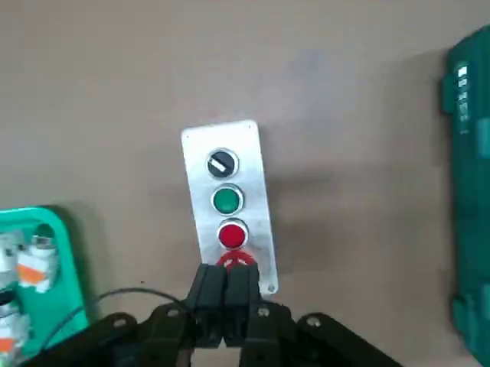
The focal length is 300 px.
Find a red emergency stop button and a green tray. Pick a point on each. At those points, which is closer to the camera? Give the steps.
Red emergency stop button: pixel (232, 231), depth: about 27.2 cm
Green tray: pixel (63, 297), depth: about 38.5 cm
Comparison: 27.2 < 38.5
Answer: red emergency stop button
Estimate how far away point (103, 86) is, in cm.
33.7
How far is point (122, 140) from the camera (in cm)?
34.6
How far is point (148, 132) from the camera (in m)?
0.343
